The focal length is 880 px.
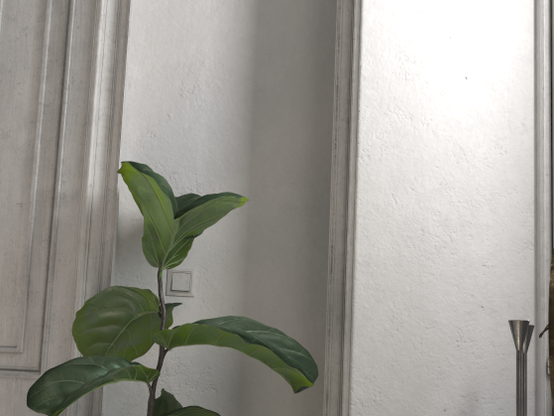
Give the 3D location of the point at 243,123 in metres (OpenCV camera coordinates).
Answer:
(-0.10, -0.25, 2.59)

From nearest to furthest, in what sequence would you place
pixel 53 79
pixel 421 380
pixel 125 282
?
pixel 421 380 → pixel 125 282 → pixel 53 79

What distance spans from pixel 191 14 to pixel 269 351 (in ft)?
3.71

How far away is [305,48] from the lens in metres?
2.66

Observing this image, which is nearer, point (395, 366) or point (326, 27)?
point (395, 366)

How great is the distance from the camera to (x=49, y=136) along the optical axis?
2.61 meters

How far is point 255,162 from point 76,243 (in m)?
0.56

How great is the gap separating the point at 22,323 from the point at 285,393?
0.79 metres

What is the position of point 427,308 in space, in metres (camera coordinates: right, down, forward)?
(0.37, 0.25, 2.17)

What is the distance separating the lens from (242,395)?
244 cm

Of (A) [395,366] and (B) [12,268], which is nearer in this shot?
(A) [395,366]

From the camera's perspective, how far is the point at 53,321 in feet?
8.08

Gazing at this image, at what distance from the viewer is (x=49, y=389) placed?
6.22ft

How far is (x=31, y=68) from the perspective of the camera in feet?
8.80

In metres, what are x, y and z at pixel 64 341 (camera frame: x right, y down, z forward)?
(-0.60, 0.37, 2.44)

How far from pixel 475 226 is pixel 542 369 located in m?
0.38

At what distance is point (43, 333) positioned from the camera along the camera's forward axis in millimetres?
2488

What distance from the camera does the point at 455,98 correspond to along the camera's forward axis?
228 centimetres

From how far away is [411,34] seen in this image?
230 cm

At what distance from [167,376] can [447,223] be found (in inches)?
34.5

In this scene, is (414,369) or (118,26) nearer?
(414,369)

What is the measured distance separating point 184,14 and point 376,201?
876 mm

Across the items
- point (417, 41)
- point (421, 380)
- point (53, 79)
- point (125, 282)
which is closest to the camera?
point (421, 380)
